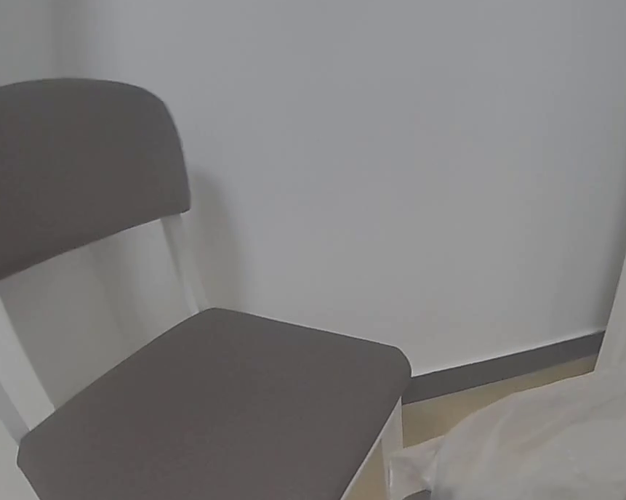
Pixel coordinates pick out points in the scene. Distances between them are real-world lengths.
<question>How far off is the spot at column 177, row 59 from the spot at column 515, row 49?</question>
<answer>~64.0 centimetres</answer>
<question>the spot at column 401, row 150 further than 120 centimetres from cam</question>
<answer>no</answer>
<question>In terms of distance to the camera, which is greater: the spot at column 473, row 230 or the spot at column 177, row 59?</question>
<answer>the spot at column 473, row 230</answer>
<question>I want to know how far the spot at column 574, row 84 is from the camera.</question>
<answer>~68.1 centimetres</answer>
